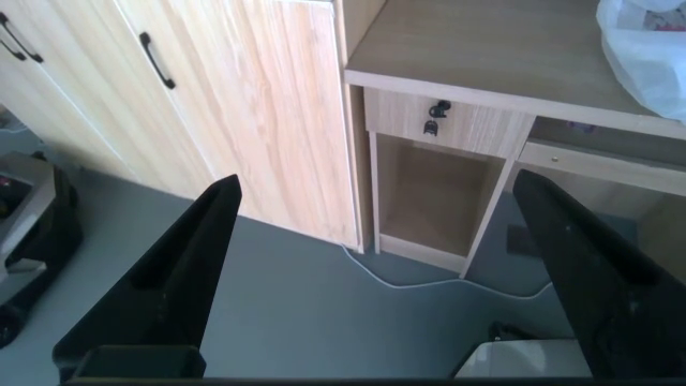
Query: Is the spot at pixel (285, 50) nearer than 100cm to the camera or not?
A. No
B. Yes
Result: B
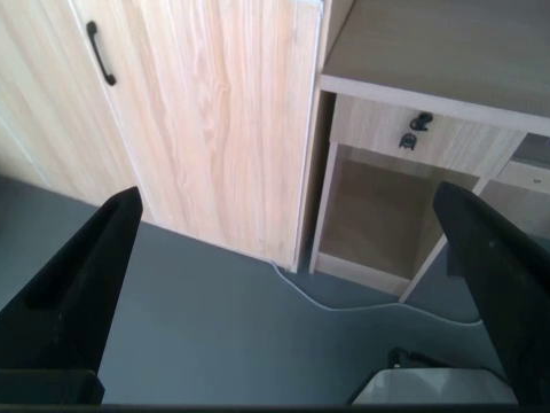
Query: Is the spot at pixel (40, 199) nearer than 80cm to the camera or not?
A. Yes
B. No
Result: B
